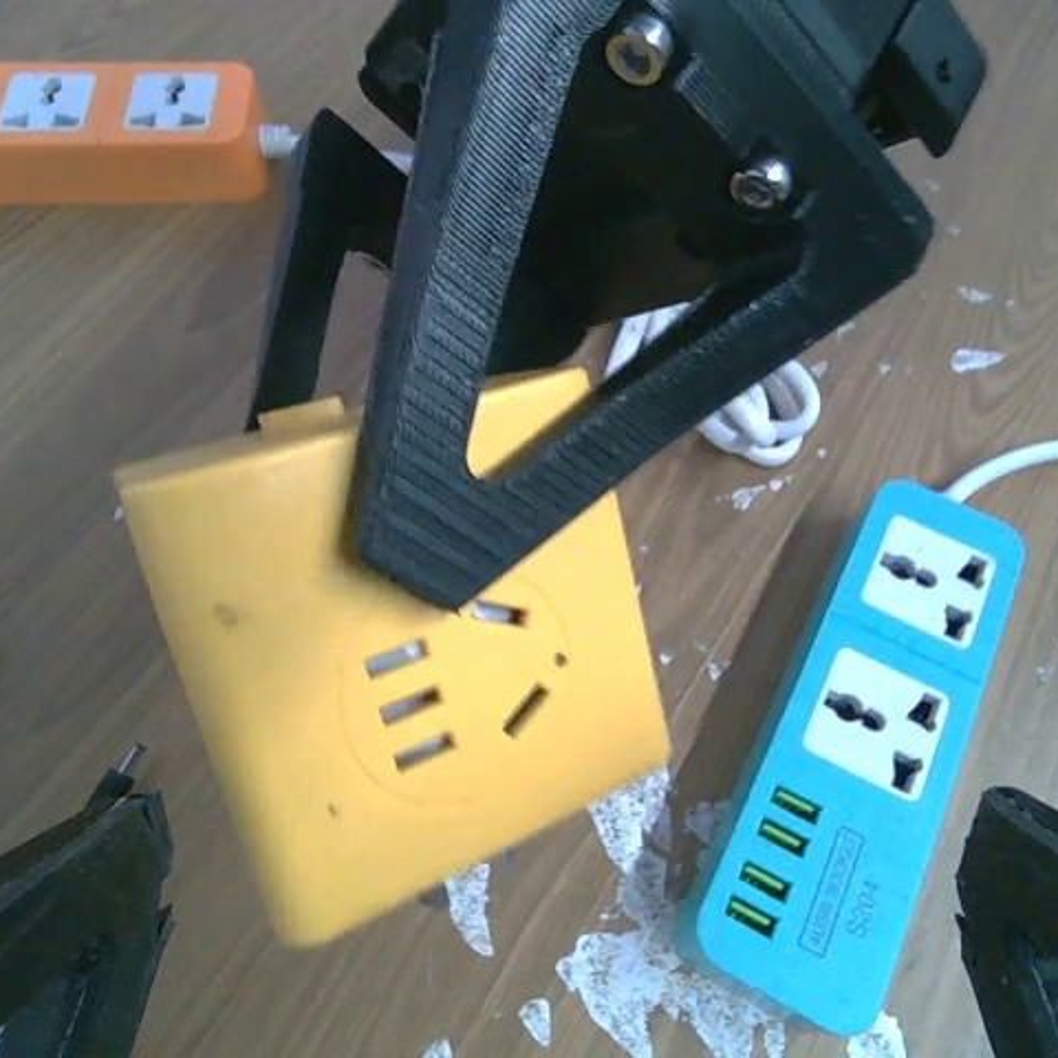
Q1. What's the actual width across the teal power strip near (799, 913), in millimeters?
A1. 51 mm

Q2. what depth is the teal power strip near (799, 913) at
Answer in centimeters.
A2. 22 cm

